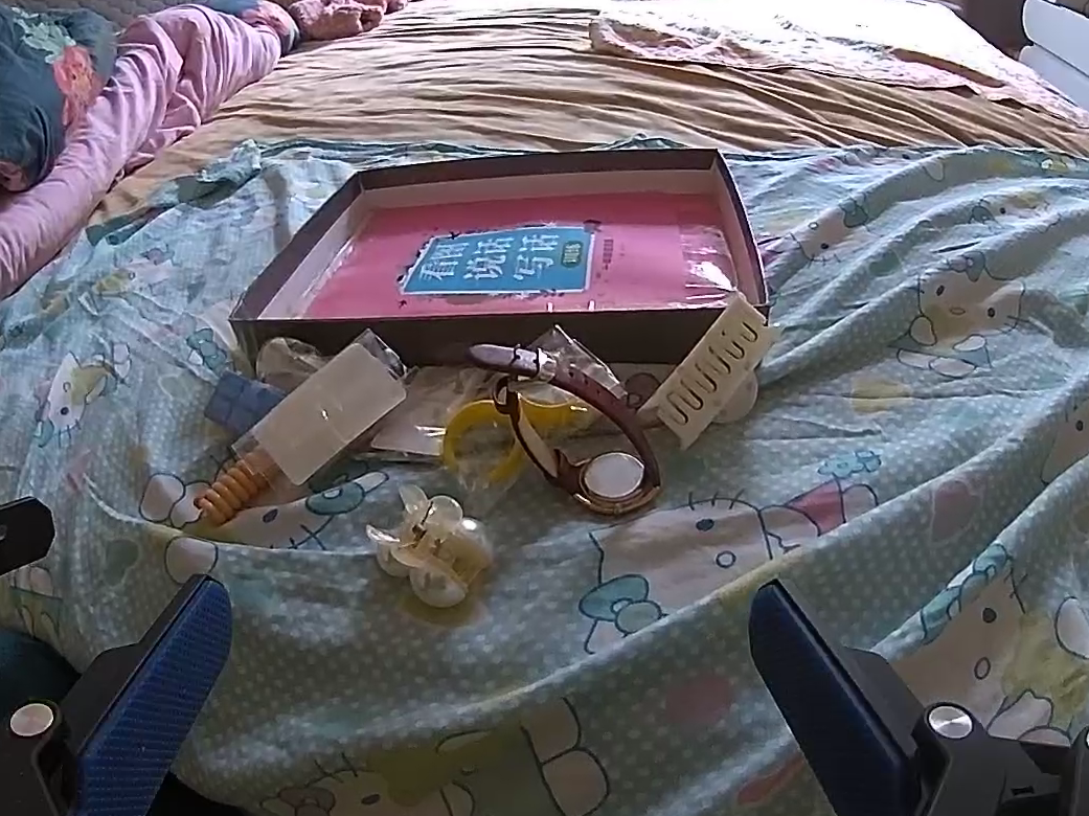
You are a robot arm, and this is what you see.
Query: how wide would u say the cream comb-like clip at pixel (717, 374) is
Measure in mm. Just the number.
Result: 30
Query: Give me the depth of the pink booklet. Measure in mm. Just the number.
Result: 416
Query: Compare the depth of the cream comb-like clip at pixel (717, 374) and the tan sheet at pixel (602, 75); which is closer to the camera?
Result: cream comb-like clip
Query: What depth does the camera see the cartoon-print quilt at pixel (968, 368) at? Measure in mm. Just the number.
Result: 280
Query: Depth-wise, the cream pearl-trimmed hair clip at pixel (434, 546) or the brown-strapped wristwatch: which comes first?
Result: cream pearl-trimmed hair clip
